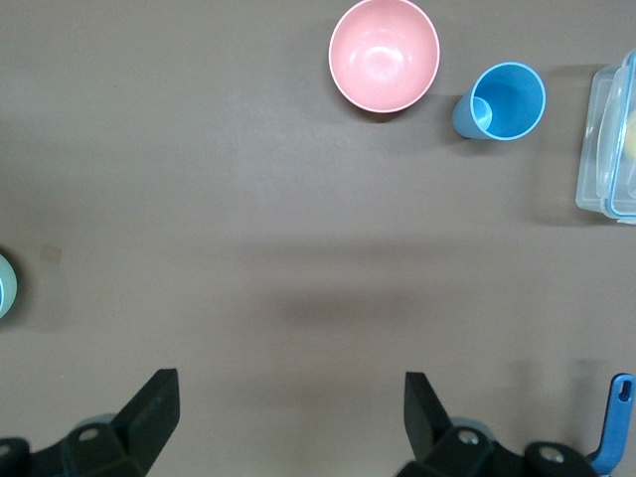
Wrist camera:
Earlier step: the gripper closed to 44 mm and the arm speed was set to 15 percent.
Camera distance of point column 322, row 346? 0.576 meters
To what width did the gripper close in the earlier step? 44 mm
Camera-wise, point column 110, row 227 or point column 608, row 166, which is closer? point column 608, row 166
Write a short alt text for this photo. Gripper above kitchenware on a grey surface
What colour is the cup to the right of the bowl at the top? Blue
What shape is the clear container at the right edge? Rectangular with rounded corners
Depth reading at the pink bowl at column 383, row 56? 0.502 meters
